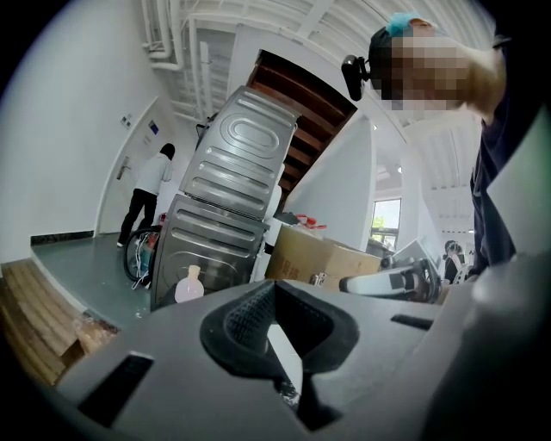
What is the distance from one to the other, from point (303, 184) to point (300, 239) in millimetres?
1641

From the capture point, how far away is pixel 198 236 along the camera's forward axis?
588mm

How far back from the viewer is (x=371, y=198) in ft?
3.26

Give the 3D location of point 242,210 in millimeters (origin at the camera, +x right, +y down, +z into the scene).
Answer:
(-172, -43, 664)

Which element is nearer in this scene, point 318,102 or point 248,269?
point 248,269

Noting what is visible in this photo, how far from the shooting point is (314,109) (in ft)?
4.25

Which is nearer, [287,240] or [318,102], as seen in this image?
[287,240]

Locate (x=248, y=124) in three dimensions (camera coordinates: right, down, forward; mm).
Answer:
(-160, -563, 667)

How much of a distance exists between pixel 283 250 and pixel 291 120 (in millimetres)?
899

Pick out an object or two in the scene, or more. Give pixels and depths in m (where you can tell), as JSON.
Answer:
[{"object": "cardboard box", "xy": [322, 259], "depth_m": 0.549}, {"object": "person", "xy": [146, 201]}]

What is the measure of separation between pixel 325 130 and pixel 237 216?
1.60 metres

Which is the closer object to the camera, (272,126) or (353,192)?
(272,126)

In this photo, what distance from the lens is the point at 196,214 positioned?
0.59 meters

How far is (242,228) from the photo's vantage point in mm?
666

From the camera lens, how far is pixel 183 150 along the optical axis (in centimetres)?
249.6

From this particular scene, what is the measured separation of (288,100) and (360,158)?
1.07 meters

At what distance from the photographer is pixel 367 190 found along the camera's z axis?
101.1cm

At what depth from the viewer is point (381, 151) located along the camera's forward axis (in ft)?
4.81
